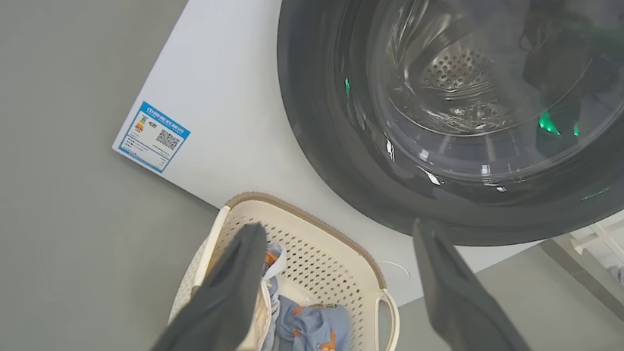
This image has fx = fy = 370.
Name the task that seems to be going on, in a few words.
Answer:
Doing the laundry
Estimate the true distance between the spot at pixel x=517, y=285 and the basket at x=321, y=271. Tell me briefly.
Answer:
91.2 cm or so.
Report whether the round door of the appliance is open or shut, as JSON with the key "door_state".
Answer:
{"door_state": "shut"}
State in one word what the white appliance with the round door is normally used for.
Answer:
Washing
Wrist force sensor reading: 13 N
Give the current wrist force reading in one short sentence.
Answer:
The wrist force sensor reads 13 N.
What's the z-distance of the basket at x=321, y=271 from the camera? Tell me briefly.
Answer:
The basket at x=321, y=271 sits about 61.6 cm away.
